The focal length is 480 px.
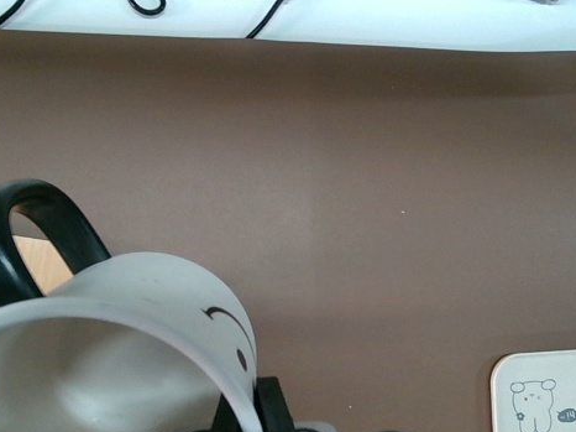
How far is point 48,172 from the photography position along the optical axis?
48.3 centimetres

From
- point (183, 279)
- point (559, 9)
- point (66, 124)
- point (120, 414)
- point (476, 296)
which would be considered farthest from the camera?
point (559, 9)

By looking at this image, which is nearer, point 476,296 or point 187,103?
point 187,103

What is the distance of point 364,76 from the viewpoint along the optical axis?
1.826 ft

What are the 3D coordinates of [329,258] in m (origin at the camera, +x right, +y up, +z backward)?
(0.045, -0.046, -0.526)

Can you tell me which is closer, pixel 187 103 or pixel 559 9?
pixel 187 103

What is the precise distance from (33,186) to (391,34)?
52.3 centimetres

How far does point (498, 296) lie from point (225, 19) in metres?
0.448

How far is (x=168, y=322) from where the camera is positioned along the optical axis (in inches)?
4.58

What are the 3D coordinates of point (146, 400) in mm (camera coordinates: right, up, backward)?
(-58, -75, -194)

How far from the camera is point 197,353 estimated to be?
0.117m

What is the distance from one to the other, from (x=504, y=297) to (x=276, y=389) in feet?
1.595

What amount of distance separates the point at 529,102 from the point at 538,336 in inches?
11.21

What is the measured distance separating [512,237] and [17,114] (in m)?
0.563

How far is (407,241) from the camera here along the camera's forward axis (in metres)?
0.544

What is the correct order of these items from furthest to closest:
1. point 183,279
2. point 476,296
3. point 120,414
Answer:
point 476,296
point 120,414
point 183,279

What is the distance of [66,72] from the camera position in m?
0.497

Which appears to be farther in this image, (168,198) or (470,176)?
(470,176)

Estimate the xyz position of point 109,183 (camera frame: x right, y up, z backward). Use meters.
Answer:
(-0.184, 0.033, -0.492)

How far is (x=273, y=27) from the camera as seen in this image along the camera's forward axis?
549 mm

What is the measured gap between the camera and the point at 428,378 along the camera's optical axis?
532 millimetres

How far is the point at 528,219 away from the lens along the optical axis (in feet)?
1.889

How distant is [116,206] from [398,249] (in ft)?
1.013
